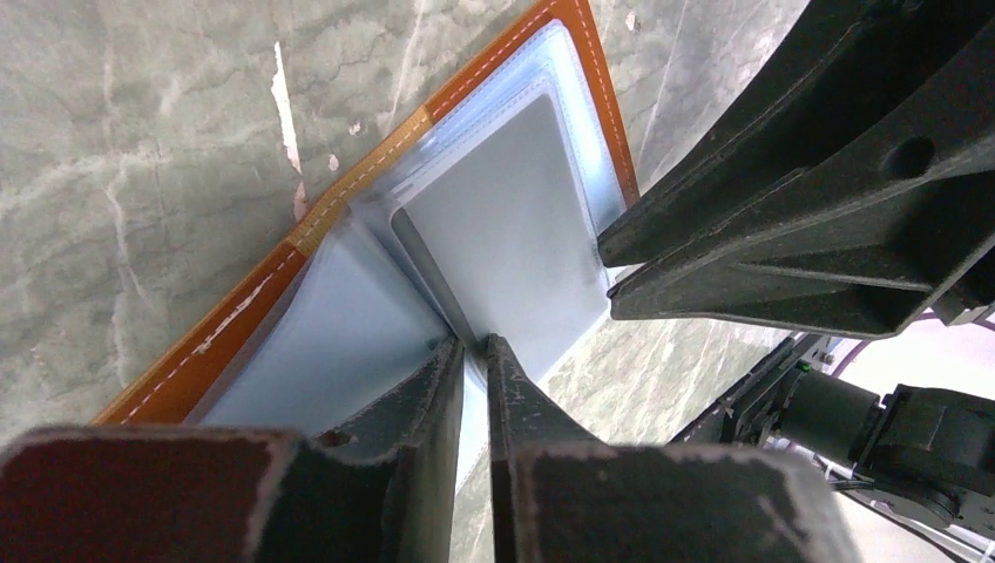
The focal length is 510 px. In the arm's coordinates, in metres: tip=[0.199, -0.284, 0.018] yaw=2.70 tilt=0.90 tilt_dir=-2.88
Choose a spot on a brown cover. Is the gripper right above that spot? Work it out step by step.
Brown cover: at (163, 393)
Where the gripper would land: (457, 334)
Gap right in the image ~ -0.076 m
Gap up in the image ~ 0.012 m (measured in the arm's xy plane; from this camera angle, the point appears below the landing spot)
Image right, in the arm's axes = (cos(yaw), sin(yaw)) = (cos(2.70), sin(2.70)) = (-0.904, 0.427)
Image up, in the arm's axes = (-sin(yaw), cos(yaw)) = (-0.427, -0.904)
Move = gap right * image right + gap up * image up = -0.076 * (-0.904, 0.427) + 0.012 * (-0.427, -0.904) = (0.064, -0.043) m
New position = tip + move = (0.199, -0.284) + (0.064, -0.043) = (0.263, -0.327) m
Distance to move = sqrt(0.064**2 + (-0.043)**2) = 0.077 m
Lined up (within 0.02 m)? 0.077 >= 0.02, so no
